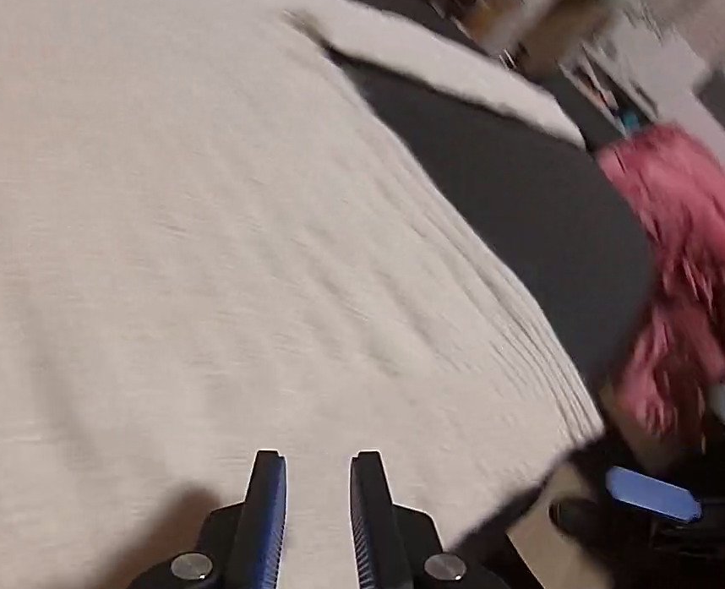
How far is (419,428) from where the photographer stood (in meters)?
0.205

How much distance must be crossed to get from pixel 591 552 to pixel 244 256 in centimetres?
106.2

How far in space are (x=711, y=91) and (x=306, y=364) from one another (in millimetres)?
2821

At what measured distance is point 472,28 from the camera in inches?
72.12

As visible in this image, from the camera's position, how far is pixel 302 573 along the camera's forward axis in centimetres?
14.8

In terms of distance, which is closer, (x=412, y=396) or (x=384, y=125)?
(x=412, y=396)

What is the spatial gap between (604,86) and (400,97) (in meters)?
2.414

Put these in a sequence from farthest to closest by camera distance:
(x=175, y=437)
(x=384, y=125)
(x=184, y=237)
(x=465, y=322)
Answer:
(x=384, y=125) → (x=465, y=322) → (x=184, y=237) → (x=175, y=437)

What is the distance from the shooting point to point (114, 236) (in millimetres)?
181

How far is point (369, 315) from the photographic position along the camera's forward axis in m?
0.227

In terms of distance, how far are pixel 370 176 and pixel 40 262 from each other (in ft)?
0.617

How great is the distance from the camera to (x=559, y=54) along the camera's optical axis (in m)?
2.420

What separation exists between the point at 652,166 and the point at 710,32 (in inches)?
77.85

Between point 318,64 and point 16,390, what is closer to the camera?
point 16,390

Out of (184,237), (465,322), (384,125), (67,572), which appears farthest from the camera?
(384,125)

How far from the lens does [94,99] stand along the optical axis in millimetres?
218

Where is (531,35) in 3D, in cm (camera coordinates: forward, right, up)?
(242.9, 91.9, 138.2)

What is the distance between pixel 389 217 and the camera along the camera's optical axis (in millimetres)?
278

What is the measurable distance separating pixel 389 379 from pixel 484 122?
1.084 ft

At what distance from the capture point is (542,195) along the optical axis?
42.1 centimetres

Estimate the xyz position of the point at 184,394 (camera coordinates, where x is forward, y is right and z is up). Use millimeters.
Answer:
(161, -58, -33)

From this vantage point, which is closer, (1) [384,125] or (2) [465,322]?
(2) [465,322]

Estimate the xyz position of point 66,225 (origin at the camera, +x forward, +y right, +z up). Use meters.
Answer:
(0.173, -0.111, 0.028)
